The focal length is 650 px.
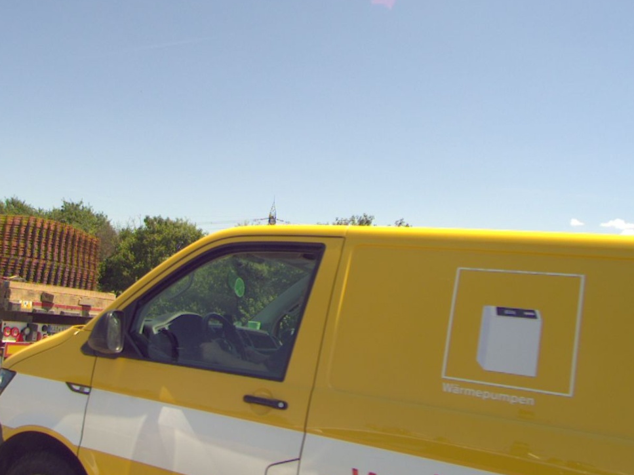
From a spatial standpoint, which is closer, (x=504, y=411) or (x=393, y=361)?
(x=504, y=411)

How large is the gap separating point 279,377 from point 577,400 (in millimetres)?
997

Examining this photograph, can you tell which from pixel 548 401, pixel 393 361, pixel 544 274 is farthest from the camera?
pixel 393 361

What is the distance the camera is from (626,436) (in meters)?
2.20

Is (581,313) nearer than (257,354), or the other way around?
(581,313)

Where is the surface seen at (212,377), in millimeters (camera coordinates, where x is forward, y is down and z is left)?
(2755, 584, 457)

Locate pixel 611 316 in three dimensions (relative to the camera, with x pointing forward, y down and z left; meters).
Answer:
(2.36, 0.26, -0.97)

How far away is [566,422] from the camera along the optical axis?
7.41ft

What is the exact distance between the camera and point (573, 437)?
2.22m

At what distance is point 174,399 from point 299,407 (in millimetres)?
609

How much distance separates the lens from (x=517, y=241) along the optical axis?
2.53m

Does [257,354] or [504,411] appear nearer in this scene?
[504,411]

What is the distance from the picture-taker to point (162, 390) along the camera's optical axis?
112 inches

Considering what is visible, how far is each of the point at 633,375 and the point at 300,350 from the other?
1095 millimetres

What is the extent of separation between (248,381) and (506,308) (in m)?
1.04

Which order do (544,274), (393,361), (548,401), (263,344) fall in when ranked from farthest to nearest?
(393,361) → (263,344) → (544,274) → (548,401)

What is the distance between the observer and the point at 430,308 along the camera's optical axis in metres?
4.01

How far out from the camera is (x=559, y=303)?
2.41 m

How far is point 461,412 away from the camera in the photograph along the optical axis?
2516mm

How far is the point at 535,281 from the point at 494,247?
0.19 m

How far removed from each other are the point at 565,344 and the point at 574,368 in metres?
0.08

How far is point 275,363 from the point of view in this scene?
8.24ft

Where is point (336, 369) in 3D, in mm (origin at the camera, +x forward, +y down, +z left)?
(2991, 584, -85)
